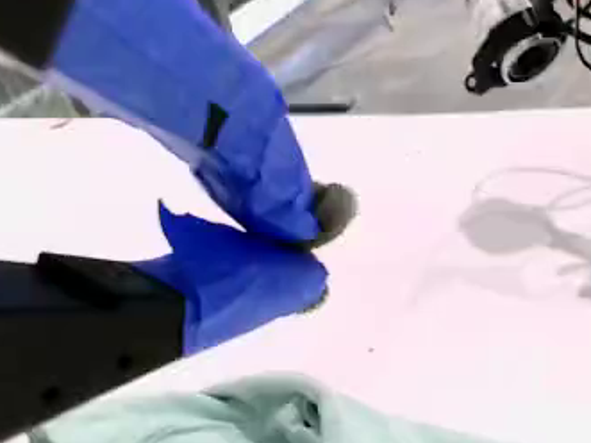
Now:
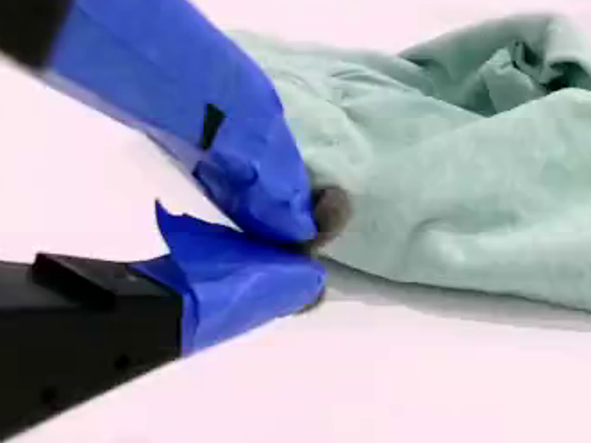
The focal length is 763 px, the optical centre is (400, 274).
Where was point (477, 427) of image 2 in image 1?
out of view
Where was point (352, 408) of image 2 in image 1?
out of view
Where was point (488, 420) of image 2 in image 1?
out of view
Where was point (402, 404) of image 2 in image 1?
out of view
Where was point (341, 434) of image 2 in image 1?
out of view
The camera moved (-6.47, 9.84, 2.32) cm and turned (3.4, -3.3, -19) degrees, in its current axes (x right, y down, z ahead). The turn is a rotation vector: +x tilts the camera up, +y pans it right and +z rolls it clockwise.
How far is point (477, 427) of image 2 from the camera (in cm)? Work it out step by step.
In image 1: out of view, so can't triangulate
Depth ≈ 16.6 cm
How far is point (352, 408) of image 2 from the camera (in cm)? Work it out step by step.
In image 1: out of view, so can't triangulate
Depth ≈ 17.2 cm
